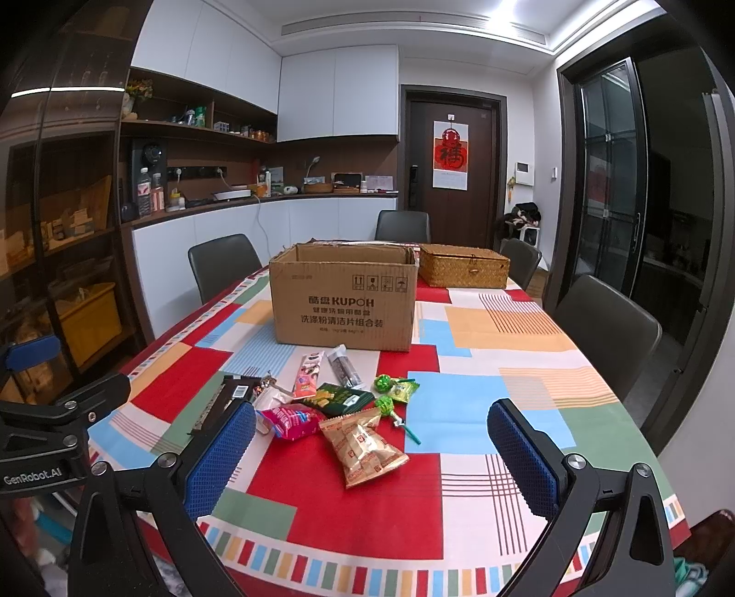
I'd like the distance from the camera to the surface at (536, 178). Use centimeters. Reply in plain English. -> Approximately 203.1 cm.
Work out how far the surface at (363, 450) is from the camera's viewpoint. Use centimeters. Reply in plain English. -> The camera is 25.2 cm from the surface at (363, 450).
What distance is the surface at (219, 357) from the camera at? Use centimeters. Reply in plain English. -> Roughly 43.9 cm from the viewpoint.
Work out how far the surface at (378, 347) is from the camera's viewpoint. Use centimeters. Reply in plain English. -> Estimated at 47.0 cm.
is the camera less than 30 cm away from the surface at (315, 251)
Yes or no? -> no
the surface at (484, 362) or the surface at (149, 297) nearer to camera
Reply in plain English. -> It's the surface at (484, 362).
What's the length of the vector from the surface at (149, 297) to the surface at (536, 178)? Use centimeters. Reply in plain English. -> roughly 291.5 cm
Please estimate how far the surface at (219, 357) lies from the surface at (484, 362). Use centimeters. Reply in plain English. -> 45.2 cm or so.
